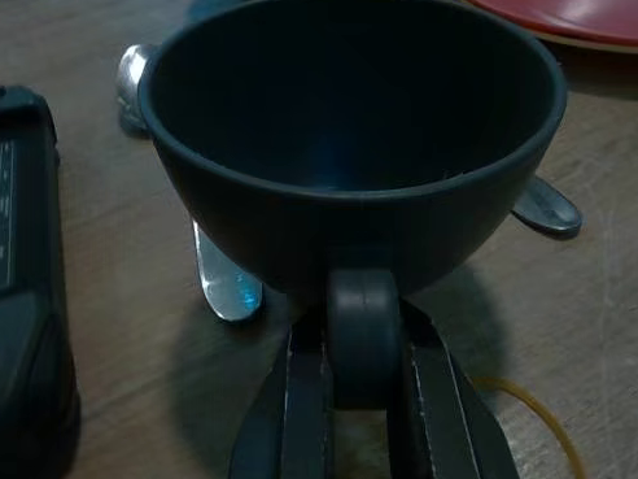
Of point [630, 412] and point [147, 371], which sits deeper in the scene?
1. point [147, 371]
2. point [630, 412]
1.
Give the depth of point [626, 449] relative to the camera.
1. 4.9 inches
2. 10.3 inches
1.
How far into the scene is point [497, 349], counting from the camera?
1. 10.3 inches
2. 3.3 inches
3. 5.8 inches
3.
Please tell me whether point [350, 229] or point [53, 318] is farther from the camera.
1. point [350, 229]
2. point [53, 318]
2.
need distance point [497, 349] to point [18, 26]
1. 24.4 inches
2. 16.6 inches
2.
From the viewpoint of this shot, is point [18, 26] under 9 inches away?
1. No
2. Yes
1.
